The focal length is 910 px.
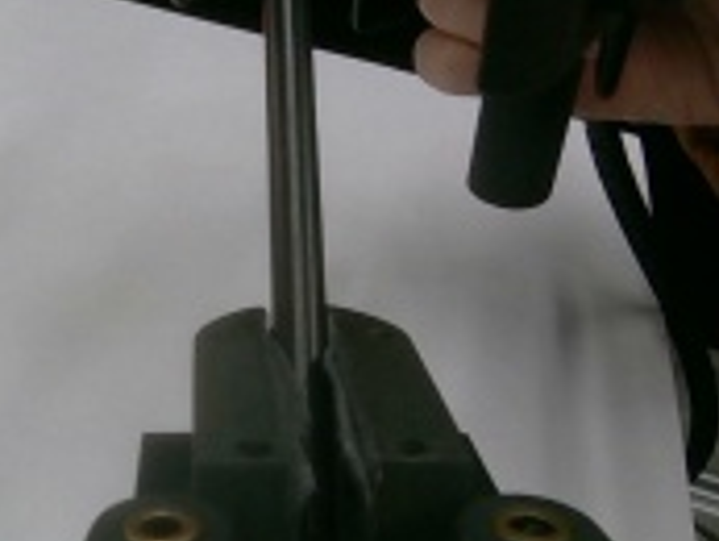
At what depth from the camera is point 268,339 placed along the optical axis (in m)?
0.106

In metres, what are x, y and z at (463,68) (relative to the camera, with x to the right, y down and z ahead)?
(0.026, -0.054, 0.255)

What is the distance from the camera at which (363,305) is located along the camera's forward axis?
329mm

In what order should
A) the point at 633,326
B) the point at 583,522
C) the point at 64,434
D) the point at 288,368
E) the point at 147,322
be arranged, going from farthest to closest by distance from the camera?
the point at 633,326, the point at 147,322, the point at 64,434, the point at 288,368, the point at 583,522

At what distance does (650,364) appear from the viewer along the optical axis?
34.4 centimetres

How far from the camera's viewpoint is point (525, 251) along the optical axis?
1.298 ft

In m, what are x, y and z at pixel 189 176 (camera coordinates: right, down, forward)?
(-0.072, -0.039, 0.376)

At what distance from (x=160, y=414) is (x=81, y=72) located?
24.6 cm

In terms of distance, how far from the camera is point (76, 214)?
1.085 feet

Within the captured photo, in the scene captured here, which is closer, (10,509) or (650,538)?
(10,509)

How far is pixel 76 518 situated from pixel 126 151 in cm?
20.4

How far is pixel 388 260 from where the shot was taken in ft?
1.180

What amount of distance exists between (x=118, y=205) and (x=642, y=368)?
0.662 feet

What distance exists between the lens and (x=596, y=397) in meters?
0.318

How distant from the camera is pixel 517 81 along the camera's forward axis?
133 millimetres

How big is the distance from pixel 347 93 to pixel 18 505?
0.334 meters

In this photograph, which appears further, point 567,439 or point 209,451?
point 567,439

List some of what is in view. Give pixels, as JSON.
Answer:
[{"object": "makeup brush", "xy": [284, 101]}]
